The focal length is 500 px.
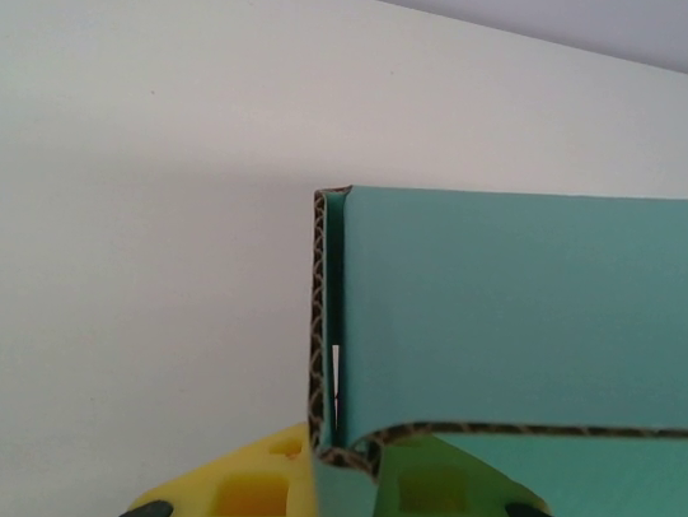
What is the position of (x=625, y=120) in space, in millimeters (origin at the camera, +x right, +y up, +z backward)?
(281, 138, -500)

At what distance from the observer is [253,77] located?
0.37 metres

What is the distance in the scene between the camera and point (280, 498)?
0.236 ft

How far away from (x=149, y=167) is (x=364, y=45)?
0.23m

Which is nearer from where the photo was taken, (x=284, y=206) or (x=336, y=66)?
(x=284, y=206)

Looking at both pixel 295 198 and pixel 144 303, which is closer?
pixel 144 303

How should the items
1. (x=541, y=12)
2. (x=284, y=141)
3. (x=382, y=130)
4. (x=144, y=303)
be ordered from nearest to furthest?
(x=144, y=303) < (x=284, y=141) < (x=382, y=130) < (x=541, y=12)

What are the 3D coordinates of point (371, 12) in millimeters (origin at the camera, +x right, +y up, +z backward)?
(26, 230, -467)

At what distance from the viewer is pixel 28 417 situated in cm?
21.1

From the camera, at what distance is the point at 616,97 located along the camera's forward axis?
1.701ft

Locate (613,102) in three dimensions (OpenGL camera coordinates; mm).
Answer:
(276, 159, -512)

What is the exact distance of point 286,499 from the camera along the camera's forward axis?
71 mm

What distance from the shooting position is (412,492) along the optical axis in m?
0.07

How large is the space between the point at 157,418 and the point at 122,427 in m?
0.01

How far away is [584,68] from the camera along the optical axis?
0.53 meters

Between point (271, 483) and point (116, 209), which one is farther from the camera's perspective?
point (116, 209)

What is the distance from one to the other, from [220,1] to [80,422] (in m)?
0.34

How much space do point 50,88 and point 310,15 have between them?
225 mm

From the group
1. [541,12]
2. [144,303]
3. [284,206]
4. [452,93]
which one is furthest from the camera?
[541,12]

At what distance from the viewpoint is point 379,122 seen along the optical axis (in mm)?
385

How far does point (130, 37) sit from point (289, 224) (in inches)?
7.37

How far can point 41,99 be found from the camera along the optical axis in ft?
0.99

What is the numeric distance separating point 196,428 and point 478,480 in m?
0.19
